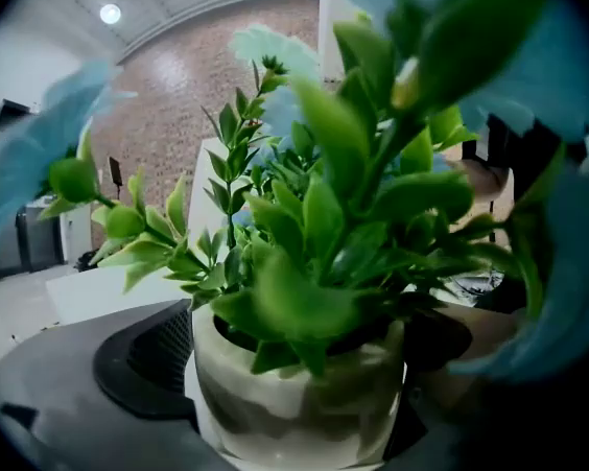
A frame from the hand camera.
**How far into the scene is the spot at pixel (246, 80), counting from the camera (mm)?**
1341 millimetres

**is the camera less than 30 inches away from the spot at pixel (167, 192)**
No

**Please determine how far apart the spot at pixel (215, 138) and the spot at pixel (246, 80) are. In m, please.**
0.836 metres

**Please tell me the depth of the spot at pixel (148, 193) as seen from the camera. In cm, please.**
159.8 centimetres

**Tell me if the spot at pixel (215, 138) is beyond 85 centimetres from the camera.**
Yes

